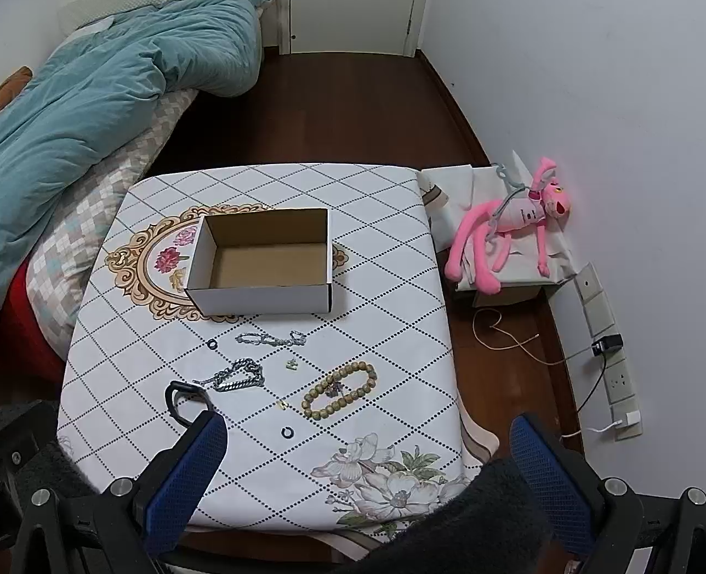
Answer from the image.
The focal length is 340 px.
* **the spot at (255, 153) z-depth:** 128.3 centimetres
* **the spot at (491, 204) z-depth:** 86.6 centimetres
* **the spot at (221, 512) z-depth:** 29.8 centimetres
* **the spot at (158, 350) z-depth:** 39.3 centimetres
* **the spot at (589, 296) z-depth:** 70.2 centimetres
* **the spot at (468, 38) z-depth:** 120.3 centimetres
